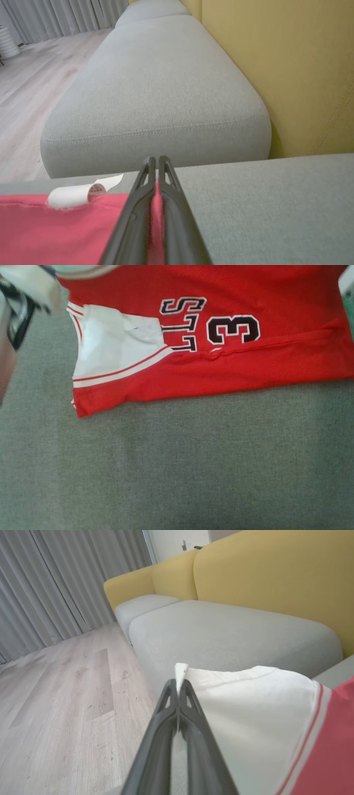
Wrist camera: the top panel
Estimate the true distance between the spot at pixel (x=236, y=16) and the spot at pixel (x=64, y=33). About 3.285m apart.
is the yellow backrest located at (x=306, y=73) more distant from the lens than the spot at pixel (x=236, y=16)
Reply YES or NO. NO
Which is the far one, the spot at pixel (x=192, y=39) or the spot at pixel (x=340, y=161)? It would be the spot at pixel (x=192, y=39).
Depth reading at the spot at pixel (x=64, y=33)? 2.883m from the camera.
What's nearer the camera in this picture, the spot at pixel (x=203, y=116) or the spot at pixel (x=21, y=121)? It's the spot at pixel (x=203, y=116).
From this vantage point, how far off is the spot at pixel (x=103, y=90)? That's 0.467m.
